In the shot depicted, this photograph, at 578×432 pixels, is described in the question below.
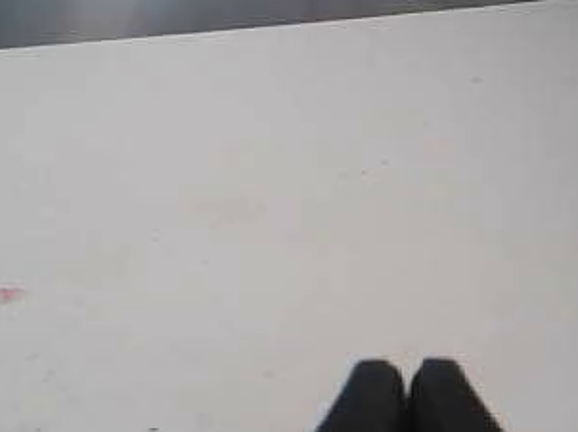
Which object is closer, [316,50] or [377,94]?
[377,94]

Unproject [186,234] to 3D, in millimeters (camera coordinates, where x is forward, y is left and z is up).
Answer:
(480, 51, -9)

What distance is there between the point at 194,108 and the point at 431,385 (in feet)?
1.629

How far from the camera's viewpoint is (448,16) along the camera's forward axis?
0.658 m

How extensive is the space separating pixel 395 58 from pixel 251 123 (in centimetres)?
11.4

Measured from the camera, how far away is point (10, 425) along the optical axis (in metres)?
0.387

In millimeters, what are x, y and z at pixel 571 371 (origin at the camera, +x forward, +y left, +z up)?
(365, -112, -62)

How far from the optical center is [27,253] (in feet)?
1.587

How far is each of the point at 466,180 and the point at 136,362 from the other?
19.1 centimetres

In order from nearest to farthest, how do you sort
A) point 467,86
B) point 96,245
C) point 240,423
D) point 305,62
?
point 240,423, point 96,245, point 467,86, point 305,62

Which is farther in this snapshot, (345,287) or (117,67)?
(117,67)

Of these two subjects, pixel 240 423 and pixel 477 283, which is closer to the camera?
pixel 240 423

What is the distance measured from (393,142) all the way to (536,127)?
0.081 metres

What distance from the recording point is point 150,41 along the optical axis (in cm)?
68.4

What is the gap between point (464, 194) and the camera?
0.475m

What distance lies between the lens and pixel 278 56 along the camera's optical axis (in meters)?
0.638

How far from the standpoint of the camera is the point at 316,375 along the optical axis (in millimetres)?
384

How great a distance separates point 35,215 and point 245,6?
362 millimetres

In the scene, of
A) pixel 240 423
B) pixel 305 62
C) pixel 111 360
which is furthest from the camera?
pixel 305 62

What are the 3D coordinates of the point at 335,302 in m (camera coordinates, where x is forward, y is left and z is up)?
(0.420, -0.021, -0.039)

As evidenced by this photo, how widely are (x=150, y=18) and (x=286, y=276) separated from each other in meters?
0.449

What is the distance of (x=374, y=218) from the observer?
469 millimetres

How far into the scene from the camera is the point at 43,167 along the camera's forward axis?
55.1 cm
